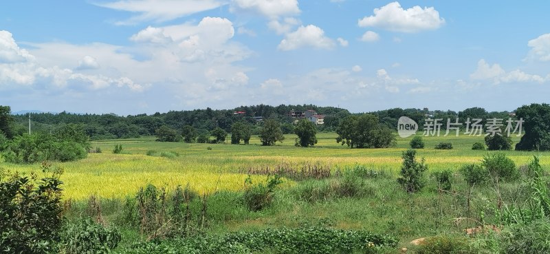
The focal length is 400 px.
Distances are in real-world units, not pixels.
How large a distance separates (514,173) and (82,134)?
174 feet

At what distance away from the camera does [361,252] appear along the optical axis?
823cm

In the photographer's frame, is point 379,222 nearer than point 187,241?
No

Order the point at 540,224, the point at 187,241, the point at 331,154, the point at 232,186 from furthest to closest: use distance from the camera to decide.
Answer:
the point at 331,154, the point at 232,186, the point at 187,241, the point at 540,224

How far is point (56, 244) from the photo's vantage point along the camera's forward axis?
6.79 meters

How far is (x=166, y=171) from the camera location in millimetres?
25781

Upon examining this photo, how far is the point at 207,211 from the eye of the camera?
12.1 metres

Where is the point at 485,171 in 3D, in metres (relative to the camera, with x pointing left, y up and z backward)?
(-10.03, -2.13, -18.92)

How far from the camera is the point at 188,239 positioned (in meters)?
8.70

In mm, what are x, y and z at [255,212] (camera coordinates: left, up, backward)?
(663, -2883, -13398)

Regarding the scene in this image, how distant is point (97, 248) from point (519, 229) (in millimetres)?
7123

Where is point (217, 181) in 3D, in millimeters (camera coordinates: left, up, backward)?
(2753, -2605, -19000)

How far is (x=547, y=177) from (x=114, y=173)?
70.6 ft

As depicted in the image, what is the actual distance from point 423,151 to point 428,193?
156ft

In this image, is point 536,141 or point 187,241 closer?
point 187,241

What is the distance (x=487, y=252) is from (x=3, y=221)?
23.4 ft

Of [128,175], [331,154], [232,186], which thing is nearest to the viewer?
[232,186]

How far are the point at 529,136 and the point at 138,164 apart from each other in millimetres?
64508

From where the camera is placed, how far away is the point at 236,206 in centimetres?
1342

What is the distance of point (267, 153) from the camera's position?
63.8m

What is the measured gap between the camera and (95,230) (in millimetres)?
7594

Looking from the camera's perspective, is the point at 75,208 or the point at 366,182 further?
the point at 366,182

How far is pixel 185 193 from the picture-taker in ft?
44.2
